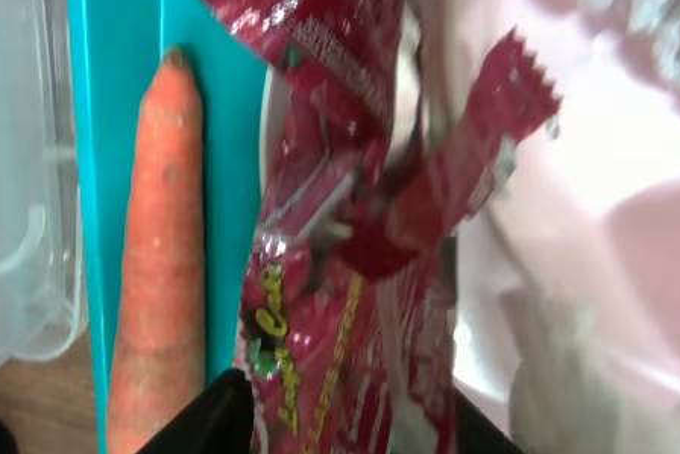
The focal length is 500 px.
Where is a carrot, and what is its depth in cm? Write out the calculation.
Pixel: (160, 339)
Edges: (123, 255), (204, 264)
Apparent size = √((204 - 123)² + (264 - 255)²) = 81 px
Actual size ≈ 2.2 cm
Distance from the camera = focal length · actual size / apparent size = 500 · 2.2 / 81 = 13.6 cm
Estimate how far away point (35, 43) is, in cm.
13.1
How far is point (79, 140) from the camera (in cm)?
13.0
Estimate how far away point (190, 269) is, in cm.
13.5
